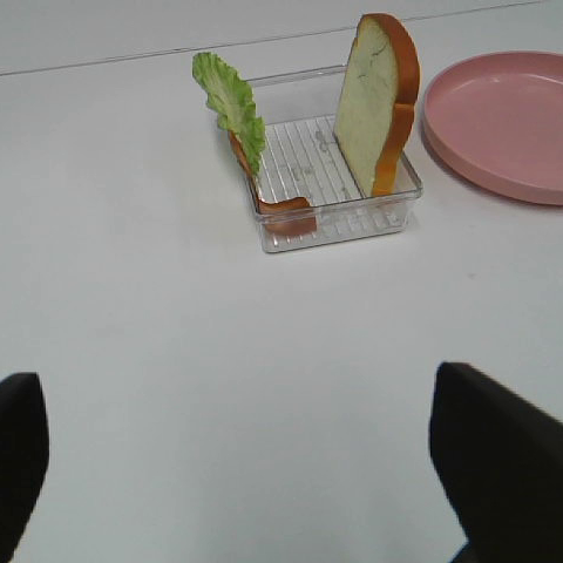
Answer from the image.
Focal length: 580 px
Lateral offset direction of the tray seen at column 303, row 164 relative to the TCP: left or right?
right

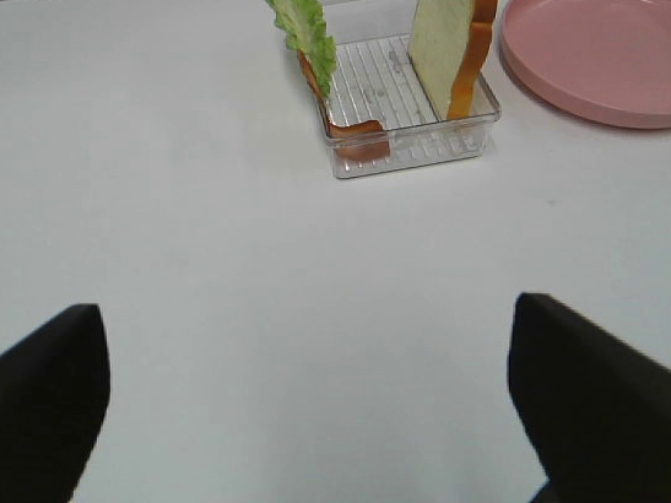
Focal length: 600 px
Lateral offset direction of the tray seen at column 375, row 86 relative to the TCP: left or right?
right

